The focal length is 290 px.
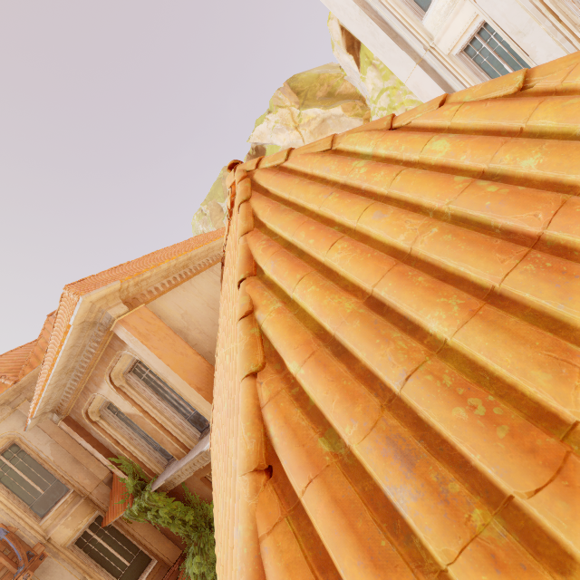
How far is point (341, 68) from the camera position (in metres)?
17.1

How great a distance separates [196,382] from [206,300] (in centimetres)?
276

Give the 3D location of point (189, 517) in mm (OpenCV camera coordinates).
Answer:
(-2916, 6611, 8445)

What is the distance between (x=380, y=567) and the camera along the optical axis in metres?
0.81

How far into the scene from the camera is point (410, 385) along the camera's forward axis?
1.02 metres

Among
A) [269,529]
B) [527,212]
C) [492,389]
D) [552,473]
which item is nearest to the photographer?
[552,473]

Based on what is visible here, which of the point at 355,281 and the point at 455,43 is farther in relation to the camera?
the point at 455,43

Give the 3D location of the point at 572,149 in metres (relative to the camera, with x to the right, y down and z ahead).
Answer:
(1.10, -0.55, 1.13)

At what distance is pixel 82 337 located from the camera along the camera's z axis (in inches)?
259

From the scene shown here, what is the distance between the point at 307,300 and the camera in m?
1.50

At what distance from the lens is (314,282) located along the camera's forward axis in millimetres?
1530

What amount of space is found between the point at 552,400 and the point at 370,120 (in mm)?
17539

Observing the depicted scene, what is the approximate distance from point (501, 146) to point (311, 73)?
21217mm

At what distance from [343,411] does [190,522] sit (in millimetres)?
10293

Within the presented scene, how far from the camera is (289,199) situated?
217 centimetres

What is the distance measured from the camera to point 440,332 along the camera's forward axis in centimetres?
107

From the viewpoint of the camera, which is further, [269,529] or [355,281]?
[355,281]

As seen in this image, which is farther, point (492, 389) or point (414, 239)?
point (414, 239)

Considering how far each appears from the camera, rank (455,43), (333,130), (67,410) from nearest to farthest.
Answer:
(455,43) → (67,410) → (333,130)

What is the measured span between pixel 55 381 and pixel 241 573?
879cm

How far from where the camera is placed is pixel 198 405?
21.2 ft

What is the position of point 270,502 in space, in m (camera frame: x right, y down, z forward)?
(-0.07, 0.79, 1.08)

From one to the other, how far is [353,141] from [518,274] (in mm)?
1463
